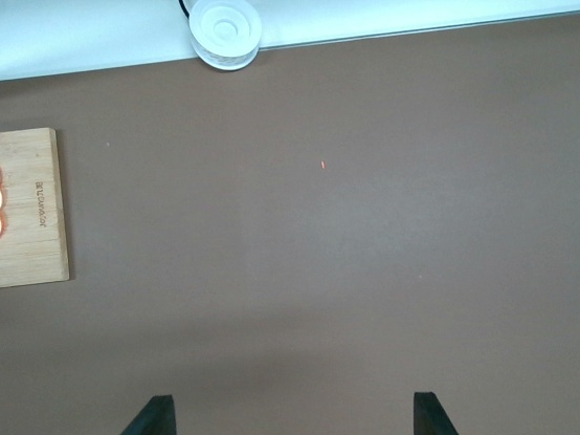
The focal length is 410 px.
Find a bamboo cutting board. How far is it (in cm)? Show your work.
Pixel: (27, 256)
Edges: (12, 131), (27, 284)
Size in pixels = sqrt((27 - 12)^2 + (284 - 131)^2) = 154 px
Physical size ≈ 24.0 cm
Distance = focal length * physical size / size in pixels = 410 * 24.0 / 154 = 63.9 cm
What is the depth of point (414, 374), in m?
0.626
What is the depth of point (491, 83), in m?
0.640
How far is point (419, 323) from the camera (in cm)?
62.9
